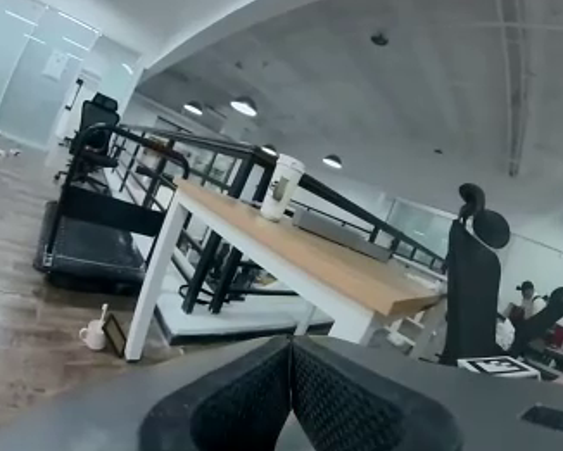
Let me know whether point (x=341, y=173) is farther from the camera than 51 feet. Return JSON.
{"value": false}
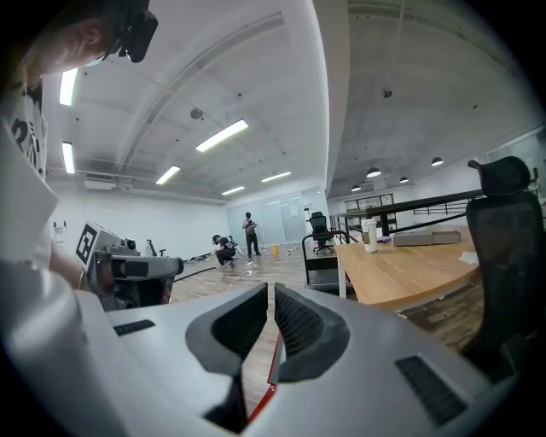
Let me know whether point (x=246, y=180) is farther from the camera than 39 feet. Return JSON.
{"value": false}
